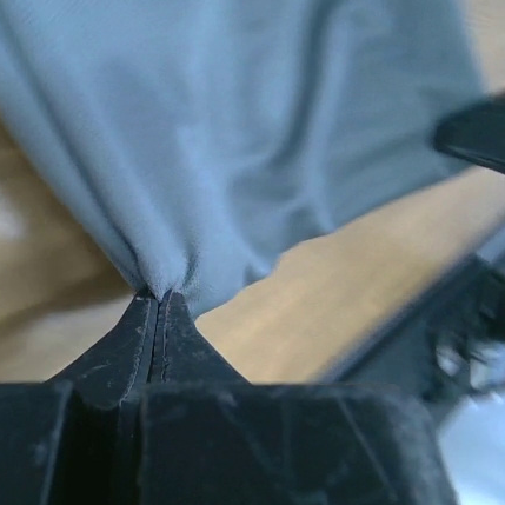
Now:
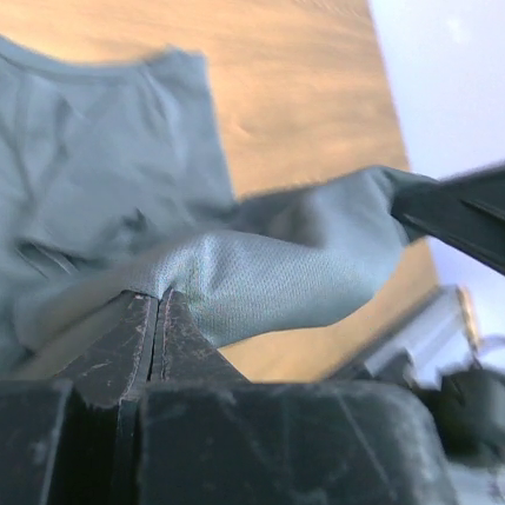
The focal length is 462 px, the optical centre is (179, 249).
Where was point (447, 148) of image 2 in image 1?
out of view
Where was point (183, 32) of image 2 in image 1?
out of view
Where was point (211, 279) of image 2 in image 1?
moved
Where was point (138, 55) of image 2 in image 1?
out of view
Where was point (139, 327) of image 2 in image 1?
on the gripper
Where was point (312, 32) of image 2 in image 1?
out of view
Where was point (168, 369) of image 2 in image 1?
on the gripper
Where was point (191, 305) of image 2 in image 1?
moved
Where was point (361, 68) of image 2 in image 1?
out of view
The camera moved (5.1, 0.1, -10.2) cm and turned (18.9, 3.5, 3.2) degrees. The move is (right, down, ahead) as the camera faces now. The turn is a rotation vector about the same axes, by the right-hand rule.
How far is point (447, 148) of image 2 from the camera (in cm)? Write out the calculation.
Same point in image 1: out of view, so can't triangulate
Depth ≈ 67.1 cm
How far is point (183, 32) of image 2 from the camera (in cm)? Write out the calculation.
Same point in image 1: out of view, so can't triangulate
Depth ≈ 39.6 cm
